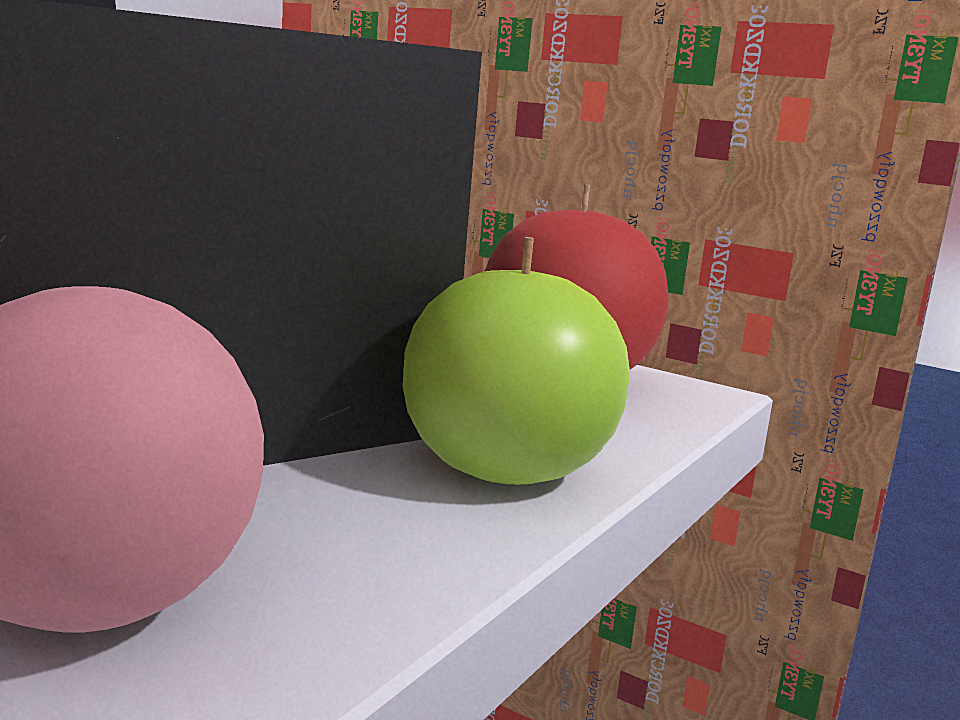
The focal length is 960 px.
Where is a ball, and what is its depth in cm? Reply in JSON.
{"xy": [116, 457], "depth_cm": 16.0}
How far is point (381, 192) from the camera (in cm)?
27.4
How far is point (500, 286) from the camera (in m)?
0.26
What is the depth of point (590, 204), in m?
0.80
